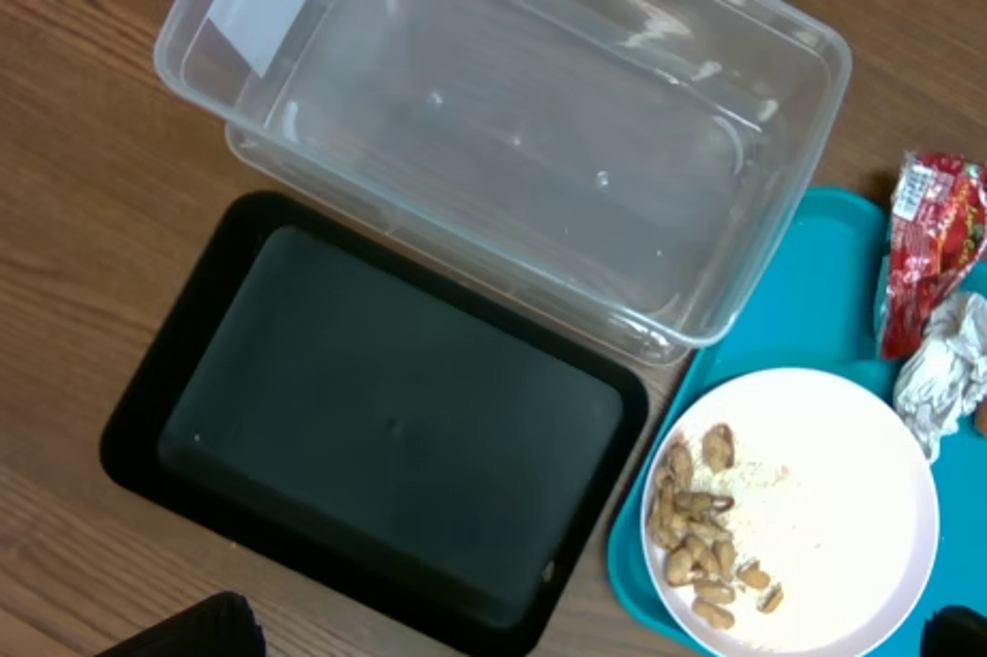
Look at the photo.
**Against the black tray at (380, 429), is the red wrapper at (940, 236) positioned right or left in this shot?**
right

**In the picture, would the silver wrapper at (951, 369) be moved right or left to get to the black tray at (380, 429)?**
left

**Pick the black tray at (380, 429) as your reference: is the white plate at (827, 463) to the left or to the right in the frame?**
right

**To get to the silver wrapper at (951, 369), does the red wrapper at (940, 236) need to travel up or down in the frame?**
down

